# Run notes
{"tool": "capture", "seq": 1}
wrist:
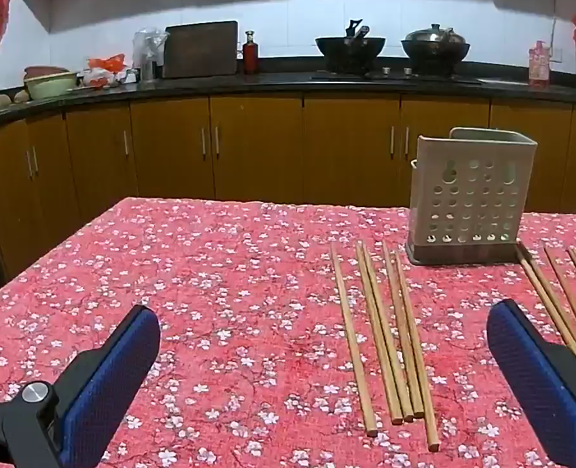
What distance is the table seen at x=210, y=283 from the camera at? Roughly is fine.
0.40 m
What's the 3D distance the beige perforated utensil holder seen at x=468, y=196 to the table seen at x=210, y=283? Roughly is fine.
0.28 m
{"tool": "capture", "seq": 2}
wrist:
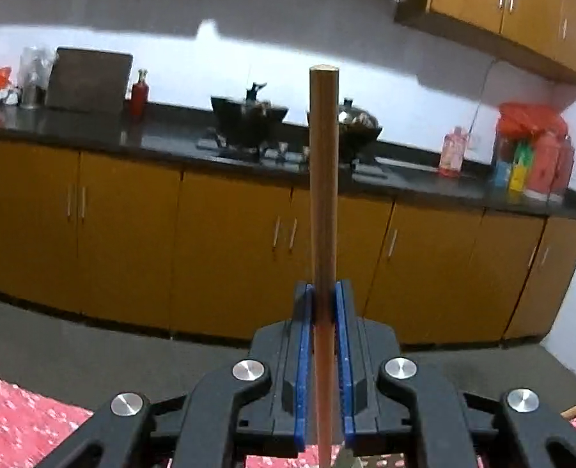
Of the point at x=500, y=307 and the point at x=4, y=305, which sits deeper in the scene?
The point at x=500, y=307
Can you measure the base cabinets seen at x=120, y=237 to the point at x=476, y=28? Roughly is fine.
1.70 m
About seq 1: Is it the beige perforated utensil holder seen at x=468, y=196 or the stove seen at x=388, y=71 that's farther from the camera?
The stove
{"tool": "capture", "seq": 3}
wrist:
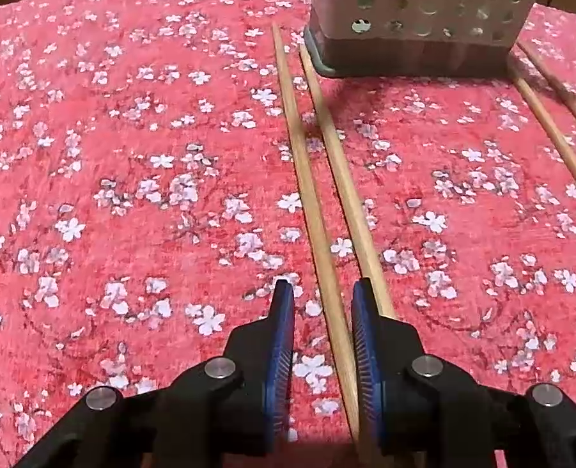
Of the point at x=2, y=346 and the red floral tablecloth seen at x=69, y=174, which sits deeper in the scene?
The red floral tablecloth seen at x=69, y=174
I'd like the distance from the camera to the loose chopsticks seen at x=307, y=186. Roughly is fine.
0.16 m
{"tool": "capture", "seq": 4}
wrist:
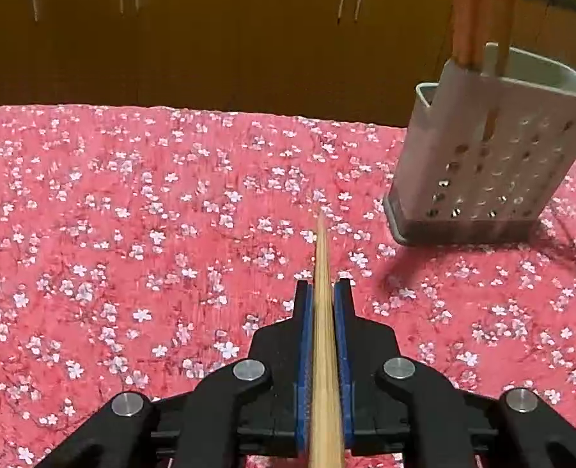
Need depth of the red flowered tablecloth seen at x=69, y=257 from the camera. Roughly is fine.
0.25 m
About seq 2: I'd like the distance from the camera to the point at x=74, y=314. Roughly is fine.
1.46 m
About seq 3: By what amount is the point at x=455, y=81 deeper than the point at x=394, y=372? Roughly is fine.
0.13 m
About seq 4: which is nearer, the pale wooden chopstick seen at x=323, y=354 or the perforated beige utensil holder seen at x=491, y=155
The pale wooden chopstick
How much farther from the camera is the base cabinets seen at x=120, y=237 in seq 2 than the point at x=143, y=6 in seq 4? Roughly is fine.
0.21 m
